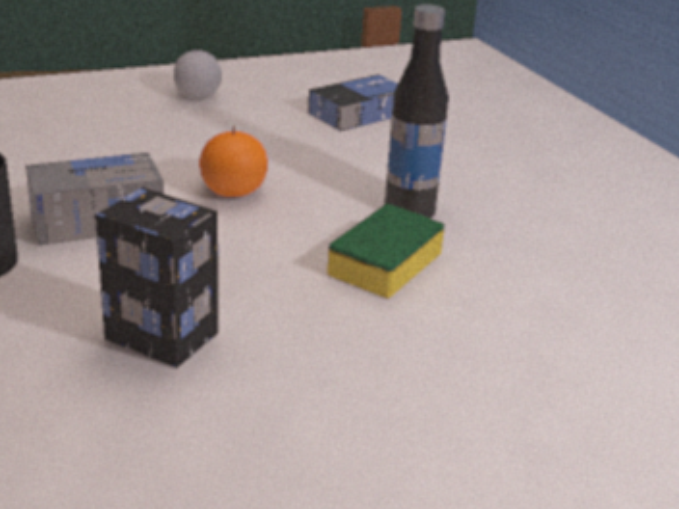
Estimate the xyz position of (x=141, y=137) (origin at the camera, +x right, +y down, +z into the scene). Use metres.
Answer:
(-0.250, -0.148, 1.217)

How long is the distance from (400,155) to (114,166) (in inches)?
11.85

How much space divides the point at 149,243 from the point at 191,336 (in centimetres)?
9.8

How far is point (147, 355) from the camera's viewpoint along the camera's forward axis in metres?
0.825

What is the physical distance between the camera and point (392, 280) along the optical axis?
3.000 ft

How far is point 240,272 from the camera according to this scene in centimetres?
95.2

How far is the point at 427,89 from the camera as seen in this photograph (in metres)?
0.991

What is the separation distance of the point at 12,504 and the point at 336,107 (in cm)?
72.4

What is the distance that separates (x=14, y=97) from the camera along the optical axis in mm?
1309

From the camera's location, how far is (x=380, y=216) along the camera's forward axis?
39.00 inches

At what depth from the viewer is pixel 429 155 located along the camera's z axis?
3.363 ft

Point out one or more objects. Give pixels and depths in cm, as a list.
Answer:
- bottle [419,120]: 100.2 cm
- box [159,274]: 77.5 cm
- sponge [384,249]: 93.3 cm

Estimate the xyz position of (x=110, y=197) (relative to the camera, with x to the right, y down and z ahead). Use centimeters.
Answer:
(-23.1, -5.8, 97.8)

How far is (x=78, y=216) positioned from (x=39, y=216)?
3.7 centimetres

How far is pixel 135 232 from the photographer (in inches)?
30.19
